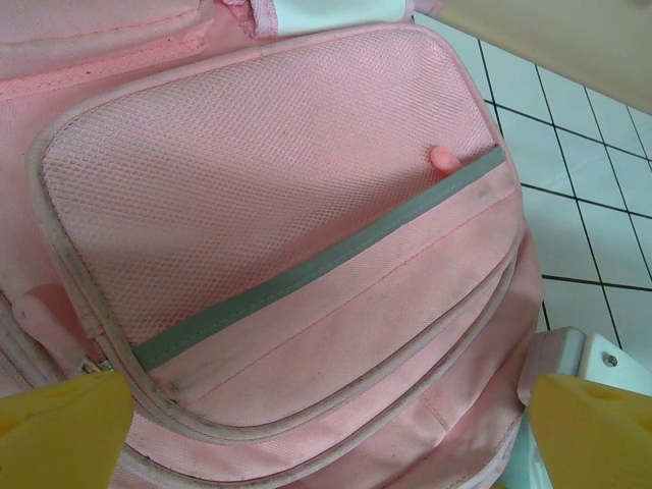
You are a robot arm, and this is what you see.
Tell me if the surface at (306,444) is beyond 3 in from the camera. Yes
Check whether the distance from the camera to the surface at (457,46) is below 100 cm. Yes
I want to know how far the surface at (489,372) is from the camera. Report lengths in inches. 8.7 in
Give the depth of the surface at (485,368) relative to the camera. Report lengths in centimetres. 22.1 cm
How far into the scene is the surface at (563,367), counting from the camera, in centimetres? 19.0 cm
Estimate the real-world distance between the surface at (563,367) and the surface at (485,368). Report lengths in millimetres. 41 mm
